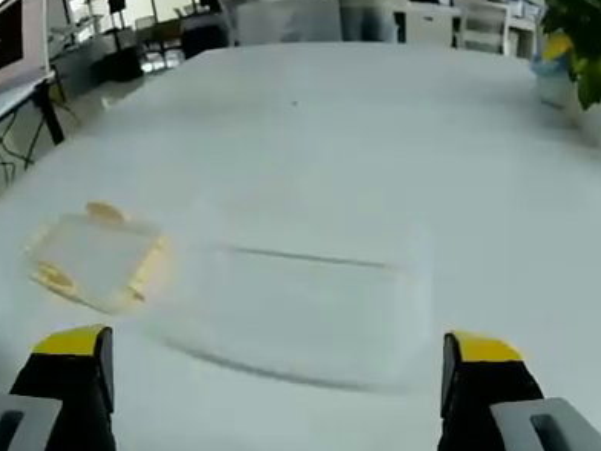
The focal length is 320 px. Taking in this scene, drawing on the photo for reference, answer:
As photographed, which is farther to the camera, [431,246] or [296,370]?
[431,246]

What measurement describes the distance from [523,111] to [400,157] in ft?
1.180

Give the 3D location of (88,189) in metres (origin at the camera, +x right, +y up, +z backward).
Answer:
(-0.308, 0.046, -0.399)

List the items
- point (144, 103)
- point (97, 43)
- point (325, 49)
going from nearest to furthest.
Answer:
1. point (144, 103)
2. point (325, 49)
3. point (97, 43)

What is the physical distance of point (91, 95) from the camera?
3.358 metres

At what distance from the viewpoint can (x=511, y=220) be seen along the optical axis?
295 mm

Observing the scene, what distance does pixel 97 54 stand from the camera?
3402 mm

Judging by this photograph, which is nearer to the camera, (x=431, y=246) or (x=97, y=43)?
(x=431, y=246)

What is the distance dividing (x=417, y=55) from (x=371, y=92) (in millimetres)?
392

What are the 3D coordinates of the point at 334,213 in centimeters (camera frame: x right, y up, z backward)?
(3.5, 1.1, -32.4)

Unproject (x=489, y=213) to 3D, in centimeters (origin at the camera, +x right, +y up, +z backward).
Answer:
(20.3, 0.7, -30.6)

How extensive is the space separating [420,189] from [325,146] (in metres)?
0.148

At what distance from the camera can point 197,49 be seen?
3297 mm

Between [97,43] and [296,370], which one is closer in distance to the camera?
[296,370]

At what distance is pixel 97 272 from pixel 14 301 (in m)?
0.116

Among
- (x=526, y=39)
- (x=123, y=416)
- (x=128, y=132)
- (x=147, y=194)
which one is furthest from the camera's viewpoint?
(x=526, y=39)

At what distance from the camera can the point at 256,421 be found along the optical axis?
18.0 cm

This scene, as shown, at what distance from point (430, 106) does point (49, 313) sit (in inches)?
24.72

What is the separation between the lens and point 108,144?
50.9 cm

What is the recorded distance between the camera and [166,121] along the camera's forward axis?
0.557 metres

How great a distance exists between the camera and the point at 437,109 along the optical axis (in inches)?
20.07

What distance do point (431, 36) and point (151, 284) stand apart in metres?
3.324

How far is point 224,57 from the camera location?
0.965m
